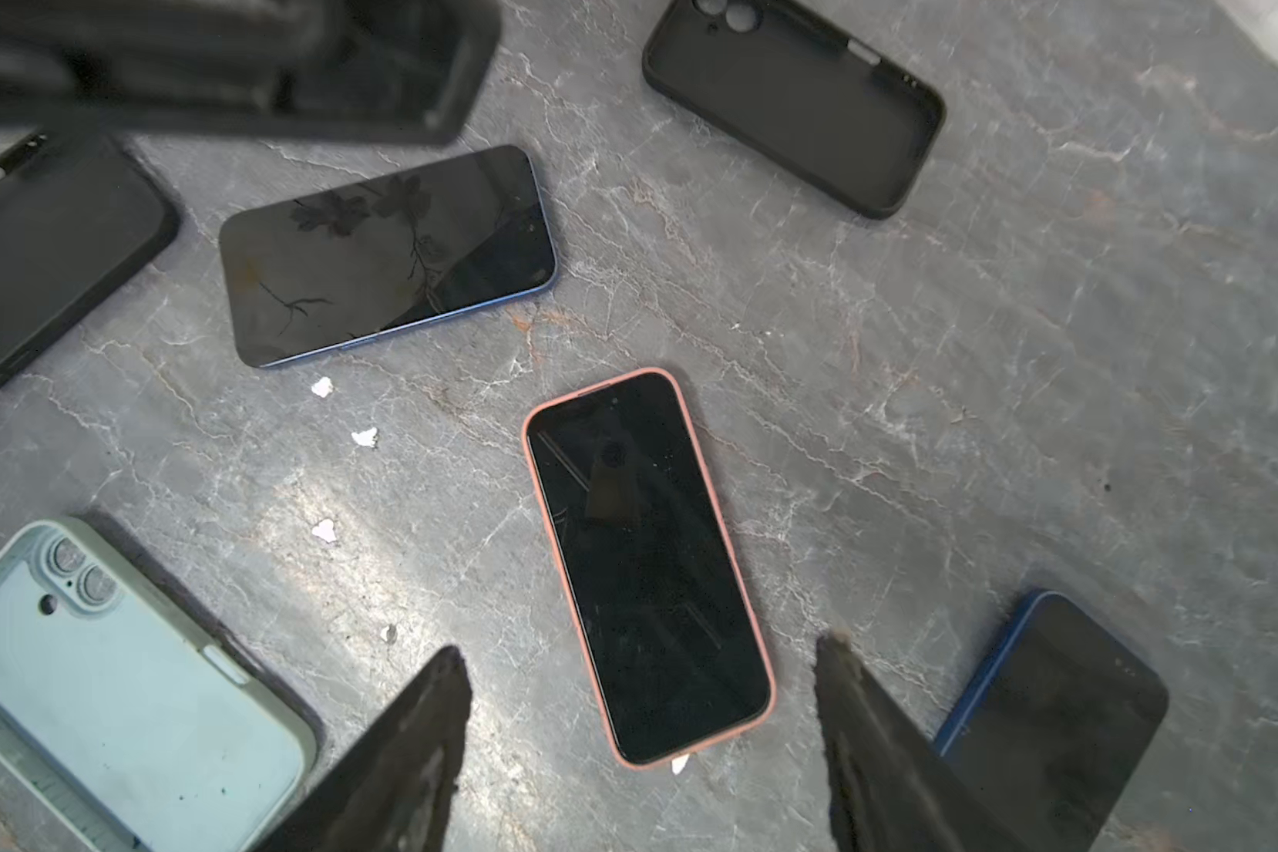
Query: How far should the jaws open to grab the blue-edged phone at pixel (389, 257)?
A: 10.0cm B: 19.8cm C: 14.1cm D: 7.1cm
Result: D
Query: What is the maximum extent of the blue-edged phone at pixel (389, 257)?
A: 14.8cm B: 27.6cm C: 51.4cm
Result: A
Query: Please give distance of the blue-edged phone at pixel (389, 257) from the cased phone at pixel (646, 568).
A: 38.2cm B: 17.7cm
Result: B
